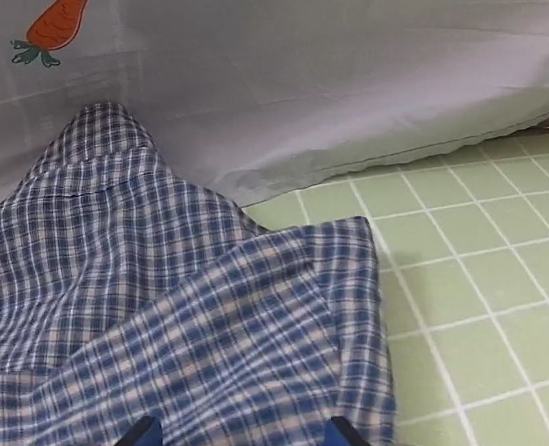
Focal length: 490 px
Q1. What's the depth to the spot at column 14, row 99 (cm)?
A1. About 28.4 cm.

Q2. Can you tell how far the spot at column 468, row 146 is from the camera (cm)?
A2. About 36.2 cm.

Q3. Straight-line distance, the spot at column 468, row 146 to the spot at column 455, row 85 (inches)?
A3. About 2.6 in.

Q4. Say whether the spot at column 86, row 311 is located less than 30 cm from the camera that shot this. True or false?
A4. True.

